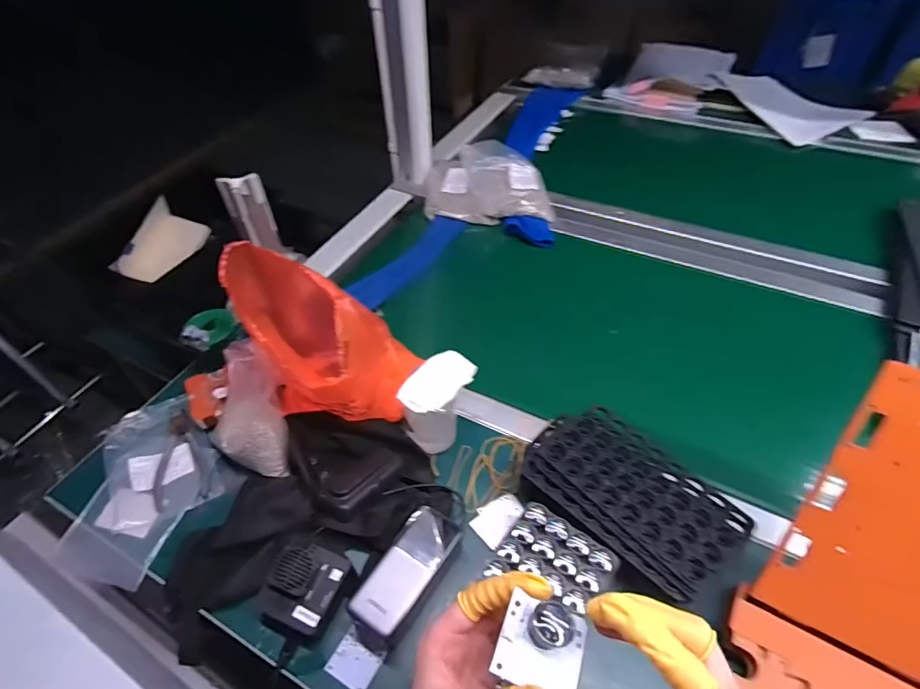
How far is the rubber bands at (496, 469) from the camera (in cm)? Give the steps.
Endpoints: (495, 437), (476, 510)
Real size ~ 9.3 cm
Size in the image = sqrt((495 - 476)**2 + (510 - 437)**2) = 75 px
Focal length ~ 480 px
Depth = focal length * real size / size in the image = 480 * 9.3 / 75 = 59.5 cm
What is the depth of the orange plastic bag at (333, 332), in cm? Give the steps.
Endpoints: (218, 272), (405, 414)
Real size ~ 28.8 cm
Size in the image = sqrt((405 - 218)**2 + (414 - 272)**2) = 235 px
Depth = focal length * real size / size in the image = 480 * 28.8 / 235 = 58.8 cm
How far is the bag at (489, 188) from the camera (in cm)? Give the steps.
Endpoints: (422, 195), (547, 192)
Real size ~ 24.0 cm
Size in the image = sqrt((547 - 422)**2 + (195 - 192)**2) = 125 px
Depth = focal length * real size / size in the image = 480 * 24.0 / 125 = 92.2 cm
